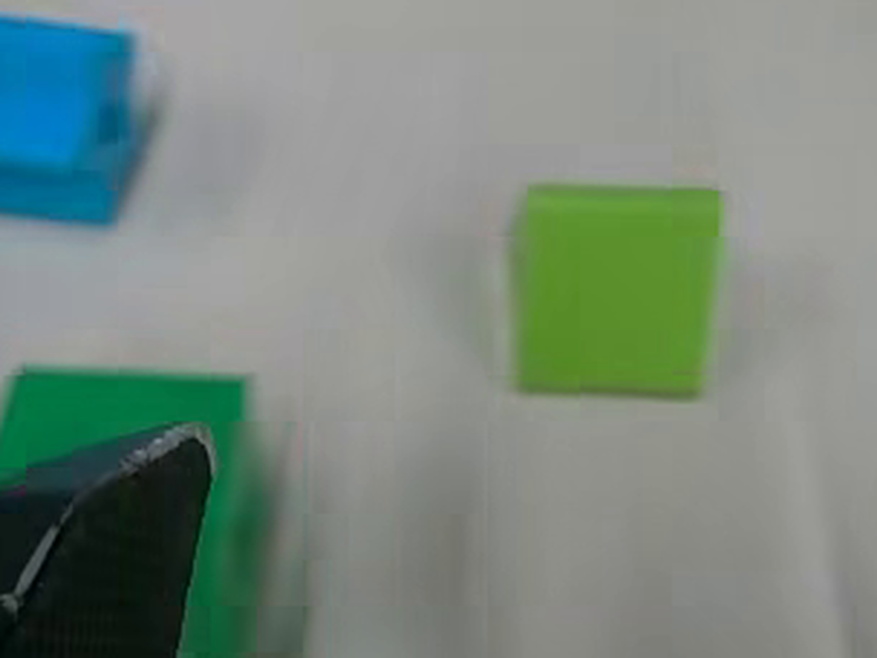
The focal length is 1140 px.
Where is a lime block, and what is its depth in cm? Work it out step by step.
Location: (618, 287)
Edges: (510, 286), (718, 295)
Size in the image = sqrt((718 - 510)^2 + (295 - 286)^2) = 208 px
True size ≈ 3.2 cm
Depth = focal length * true size / size in the image = 1140 * 3.2 / 208 = 17.5 cm
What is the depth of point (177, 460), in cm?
9.6
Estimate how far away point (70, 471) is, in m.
0.082
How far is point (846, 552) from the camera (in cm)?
17.5
